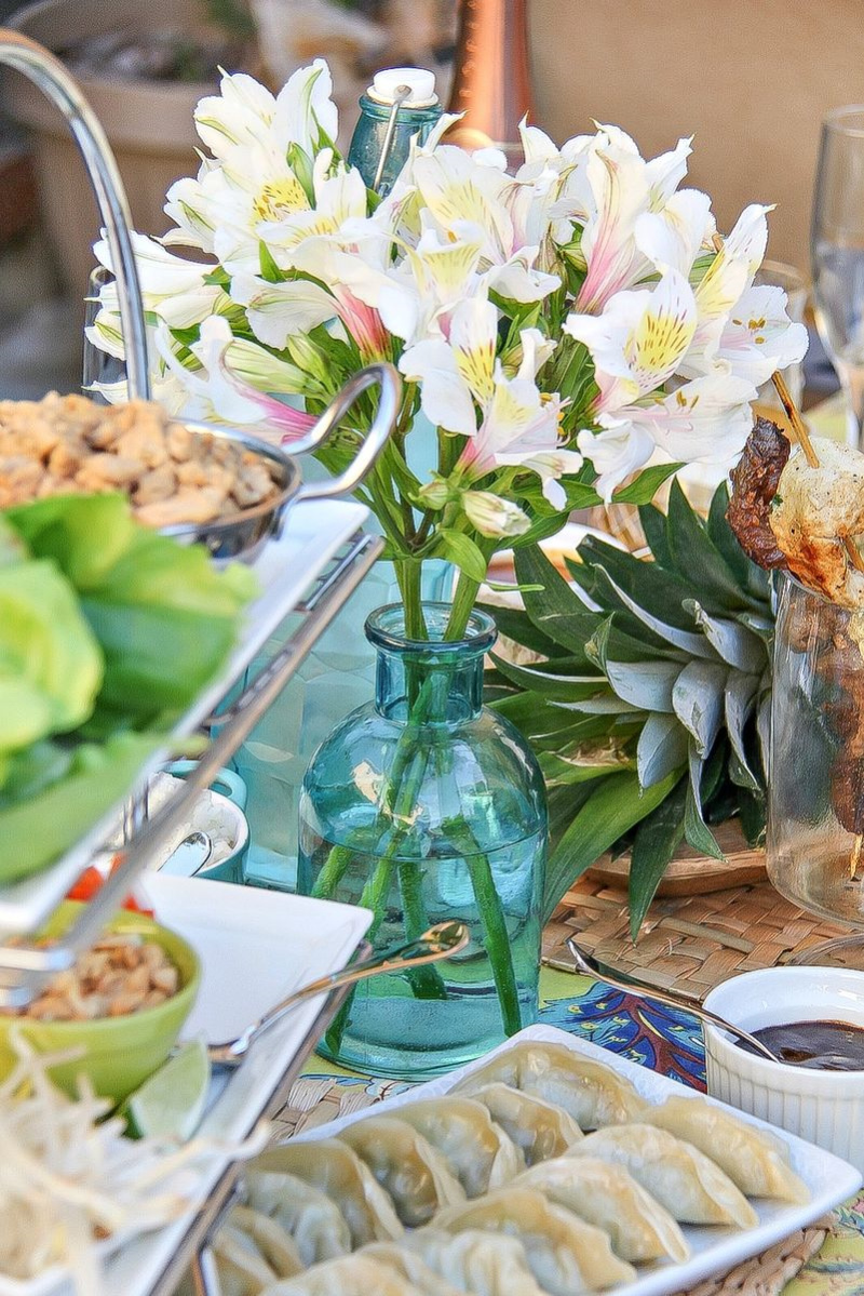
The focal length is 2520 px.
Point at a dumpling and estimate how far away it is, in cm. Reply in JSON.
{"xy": [671, 1173], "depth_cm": 81.8}
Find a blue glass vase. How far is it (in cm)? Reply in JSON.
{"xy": [430, 849], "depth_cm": 93.4}
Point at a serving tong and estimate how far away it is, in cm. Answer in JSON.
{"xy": [348, 977], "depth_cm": 76.5}
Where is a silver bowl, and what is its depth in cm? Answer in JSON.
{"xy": [287, 470], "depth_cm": 73.3}
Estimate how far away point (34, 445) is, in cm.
70.4
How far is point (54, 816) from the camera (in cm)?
61.3
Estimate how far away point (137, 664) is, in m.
0.649
